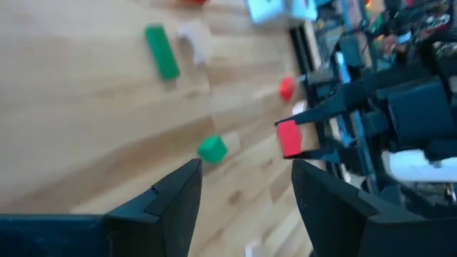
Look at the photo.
If every pixel's x is replaced by image width minus x, does the red block @ column 288, row 132 then sit to the right or left of the green cube @ column 211, row 149?
=> Left.
Counting pixel columns from the left edge, does the red block @ column 288, row 132 sit in a higher-numbered column than the green cube @ column 211, row 149?
=> Yes.
If you slide a card upward over the picture from the bottom, which of the green cube @ column 211, row 149 or the green bar @ column 154, row 32 disappears sooner?
=> The green cube.
